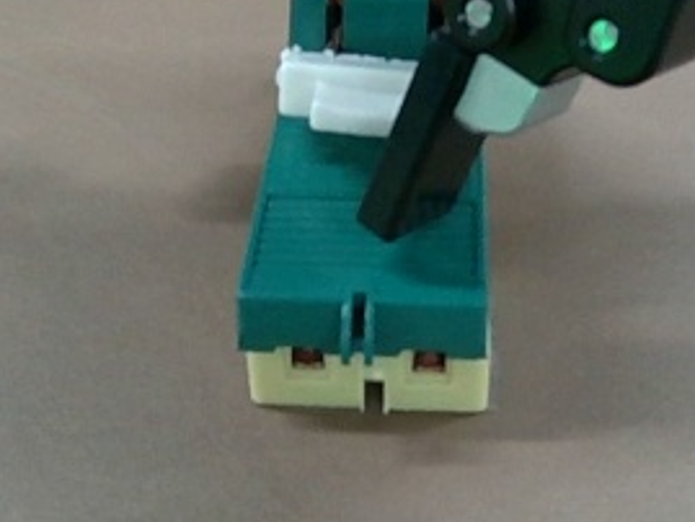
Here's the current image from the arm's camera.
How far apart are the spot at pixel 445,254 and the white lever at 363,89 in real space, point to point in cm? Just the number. 3.4
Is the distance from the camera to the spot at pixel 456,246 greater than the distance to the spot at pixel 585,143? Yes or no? no
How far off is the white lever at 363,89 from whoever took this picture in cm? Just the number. 18.2
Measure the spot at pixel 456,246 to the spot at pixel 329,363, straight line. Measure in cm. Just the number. 3.0
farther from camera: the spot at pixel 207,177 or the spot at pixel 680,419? spot at pixel 207,177
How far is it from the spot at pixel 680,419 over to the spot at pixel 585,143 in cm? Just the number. 8.8
